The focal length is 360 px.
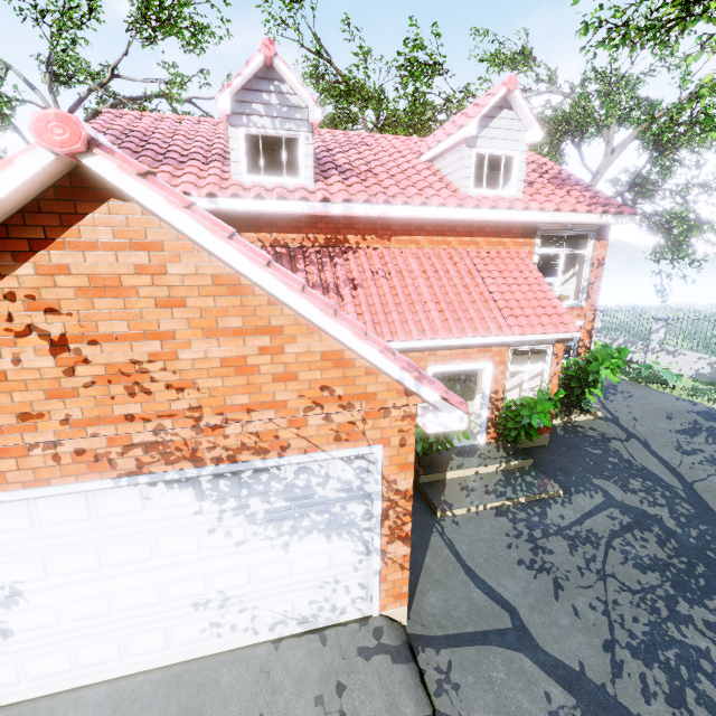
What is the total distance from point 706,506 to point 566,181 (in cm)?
1012

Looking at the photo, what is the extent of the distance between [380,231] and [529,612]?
8554 mm

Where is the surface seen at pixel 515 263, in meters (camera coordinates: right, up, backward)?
(4.54, 2.73, -10.34)

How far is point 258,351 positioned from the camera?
362 cm

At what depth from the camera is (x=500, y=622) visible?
16.8ft

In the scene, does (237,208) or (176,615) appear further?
(237,208)

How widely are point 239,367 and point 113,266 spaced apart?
1.39 metres

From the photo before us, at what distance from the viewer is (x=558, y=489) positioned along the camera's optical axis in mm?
7906

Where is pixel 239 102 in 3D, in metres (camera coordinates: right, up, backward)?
(-2.66, 5.76, -8.06)

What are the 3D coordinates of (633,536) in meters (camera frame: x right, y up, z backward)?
(5.20, -3.36, -6.75)

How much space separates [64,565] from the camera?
3.77 m

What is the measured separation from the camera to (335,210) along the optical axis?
28.1 ft

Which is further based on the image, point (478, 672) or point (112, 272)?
point (478, 672)

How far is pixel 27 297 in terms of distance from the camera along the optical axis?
302cm

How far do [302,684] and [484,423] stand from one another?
6.85 metres

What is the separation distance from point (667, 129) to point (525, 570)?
515 inches

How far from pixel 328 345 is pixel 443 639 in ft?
14.4

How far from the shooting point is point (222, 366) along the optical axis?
356 centimetres

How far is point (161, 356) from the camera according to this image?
3.40 meters

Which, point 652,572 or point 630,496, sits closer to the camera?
point 652,572

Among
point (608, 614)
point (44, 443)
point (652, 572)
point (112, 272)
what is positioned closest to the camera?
point (112, 272)

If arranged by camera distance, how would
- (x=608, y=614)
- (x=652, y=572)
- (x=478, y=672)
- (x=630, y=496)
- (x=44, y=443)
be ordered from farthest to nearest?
(x=630, y=496) → (x=652, y=572) → (x=608, y=614) → (x=478, y=672) → (x=44, y=443)

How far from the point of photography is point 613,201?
1109cm
